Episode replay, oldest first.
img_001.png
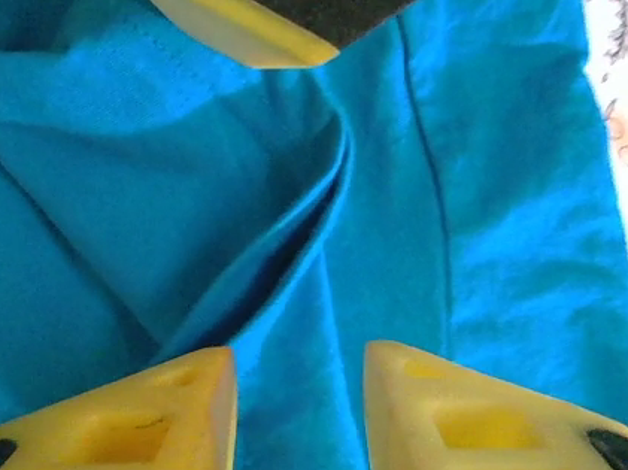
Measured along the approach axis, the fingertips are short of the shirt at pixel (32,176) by 4.3cm.
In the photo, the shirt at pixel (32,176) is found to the left of the gripper.
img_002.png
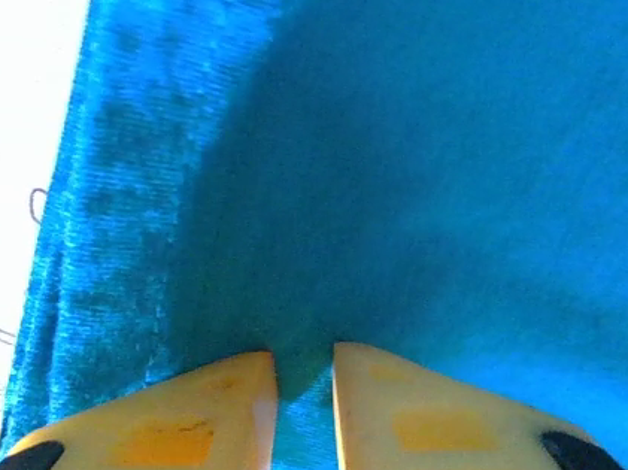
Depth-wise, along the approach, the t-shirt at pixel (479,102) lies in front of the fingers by 1.0cm.
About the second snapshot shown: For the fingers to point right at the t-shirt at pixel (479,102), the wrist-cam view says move up.
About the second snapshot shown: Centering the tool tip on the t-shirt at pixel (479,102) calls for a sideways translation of 2.5cm to the right.
